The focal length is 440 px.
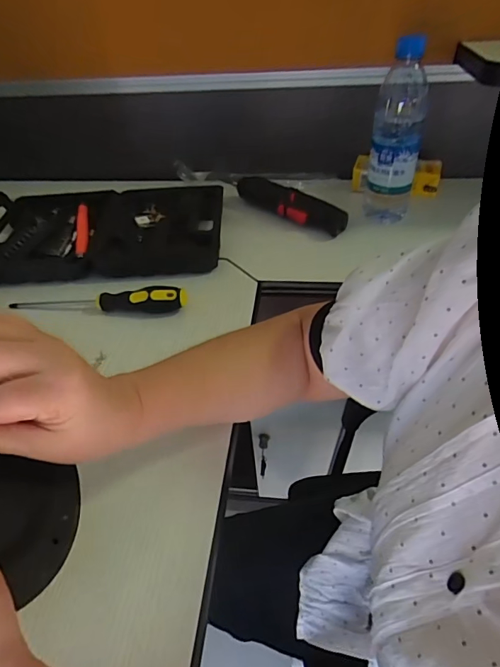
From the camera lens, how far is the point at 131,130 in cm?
74.8

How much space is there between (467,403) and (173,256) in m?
0.41

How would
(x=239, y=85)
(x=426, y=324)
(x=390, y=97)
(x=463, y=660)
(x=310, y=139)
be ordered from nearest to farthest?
(x=463, y=660) < (x=426, y=324) < (x=390, y=97) < (x=239, y=85) < (x=310, y=139)

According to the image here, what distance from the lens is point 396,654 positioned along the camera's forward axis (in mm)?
250

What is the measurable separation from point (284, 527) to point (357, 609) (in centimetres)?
13.2

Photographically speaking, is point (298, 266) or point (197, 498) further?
point (298, 266)

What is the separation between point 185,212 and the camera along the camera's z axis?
67.0 cm

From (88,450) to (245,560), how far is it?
352 millimetres

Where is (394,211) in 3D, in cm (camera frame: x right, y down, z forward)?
(21.2, -18.0, 64.2)

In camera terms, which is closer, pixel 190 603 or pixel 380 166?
pixel 190 603

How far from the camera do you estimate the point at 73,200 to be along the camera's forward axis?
70.5 centimetres

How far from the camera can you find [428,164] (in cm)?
68.0

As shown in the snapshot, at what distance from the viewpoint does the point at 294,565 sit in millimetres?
518

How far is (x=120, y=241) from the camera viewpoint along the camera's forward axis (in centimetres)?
61.7

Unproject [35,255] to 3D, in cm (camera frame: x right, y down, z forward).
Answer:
(-29.2, -10.5, 59.1)

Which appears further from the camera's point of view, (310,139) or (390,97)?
(310,139)

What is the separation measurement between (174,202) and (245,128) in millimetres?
190

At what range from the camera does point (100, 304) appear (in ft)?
1.70

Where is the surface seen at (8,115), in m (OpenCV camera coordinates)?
(-0.416, -0.374, 0.749)

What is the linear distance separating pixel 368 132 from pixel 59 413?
2.197 ft

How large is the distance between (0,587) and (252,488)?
2.906 feet

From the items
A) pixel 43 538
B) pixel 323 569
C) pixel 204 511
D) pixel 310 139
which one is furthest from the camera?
pixel 310 139

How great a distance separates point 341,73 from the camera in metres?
0.64
